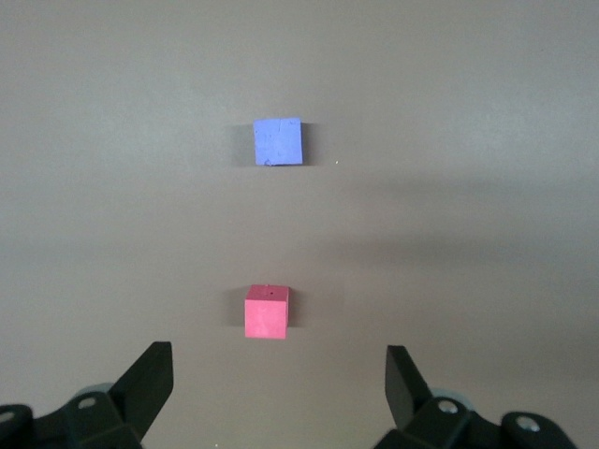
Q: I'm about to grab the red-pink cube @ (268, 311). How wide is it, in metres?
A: approx. 0.063 m
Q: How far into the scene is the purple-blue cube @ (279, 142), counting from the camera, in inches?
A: approx. 18.7 in
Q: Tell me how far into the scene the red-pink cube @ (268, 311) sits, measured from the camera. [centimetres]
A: approx. 52.2 cm
